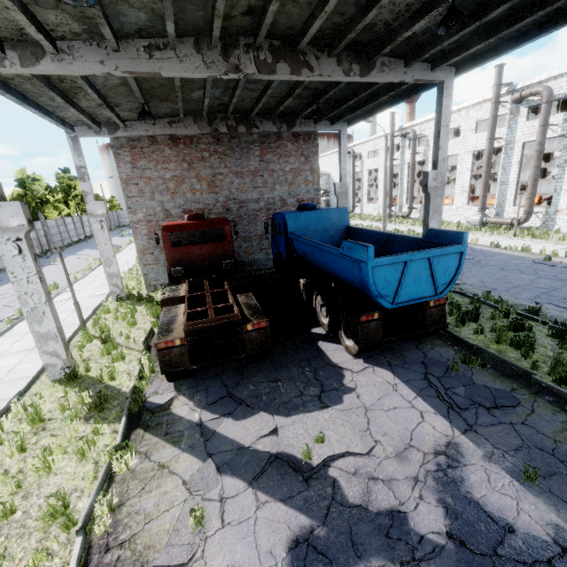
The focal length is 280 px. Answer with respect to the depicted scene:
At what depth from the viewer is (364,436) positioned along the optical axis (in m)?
5.40

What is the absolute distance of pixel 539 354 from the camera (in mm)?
7402

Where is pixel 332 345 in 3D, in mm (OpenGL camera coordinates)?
(1499, -1904, -8641)

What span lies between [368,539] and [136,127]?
15.9m

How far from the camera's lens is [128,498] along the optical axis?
4648 mm

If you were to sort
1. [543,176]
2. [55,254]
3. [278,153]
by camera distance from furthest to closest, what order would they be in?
[543,176], [55,254], [278,153]

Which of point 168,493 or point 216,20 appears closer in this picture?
point 168,493

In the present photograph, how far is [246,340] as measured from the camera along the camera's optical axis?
735cm

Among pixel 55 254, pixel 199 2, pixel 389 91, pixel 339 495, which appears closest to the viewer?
pixel 339 495

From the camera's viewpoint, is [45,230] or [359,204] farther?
[359,204]

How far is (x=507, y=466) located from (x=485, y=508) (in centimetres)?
97

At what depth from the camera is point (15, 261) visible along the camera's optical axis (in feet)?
23.3

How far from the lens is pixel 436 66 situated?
872 centimetres

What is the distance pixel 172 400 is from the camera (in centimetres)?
688

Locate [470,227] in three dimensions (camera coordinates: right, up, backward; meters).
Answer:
(16.88, 5.07, -25.55)

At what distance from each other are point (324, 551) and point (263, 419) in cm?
249

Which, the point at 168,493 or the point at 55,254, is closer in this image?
the point at 168,493

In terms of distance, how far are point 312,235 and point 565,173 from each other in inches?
888

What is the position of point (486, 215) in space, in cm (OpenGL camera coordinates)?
(1897, 632, -2645)

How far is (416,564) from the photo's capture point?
140 inches

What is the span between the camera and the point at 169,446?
5.58 metres

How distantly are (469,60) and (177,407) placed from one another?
42.5 feet

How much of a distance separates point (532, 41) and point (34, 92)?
1397 cm
